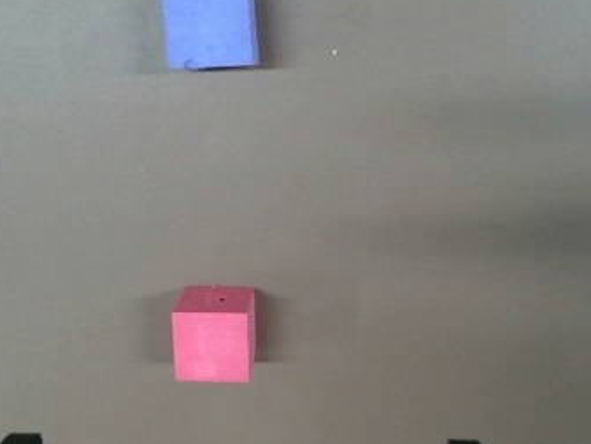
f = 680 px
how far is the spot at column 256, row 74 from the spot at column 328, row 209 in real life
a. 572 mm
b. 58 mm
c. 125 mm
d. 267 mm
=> c
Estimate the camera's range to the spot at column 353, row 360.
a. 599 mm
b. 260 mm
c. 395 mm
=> a
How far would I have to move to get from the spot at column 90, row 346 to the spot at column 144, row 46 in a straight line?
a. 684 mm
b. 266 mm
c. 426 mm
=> b
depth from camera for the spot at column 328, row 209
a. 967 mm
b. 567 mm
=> b
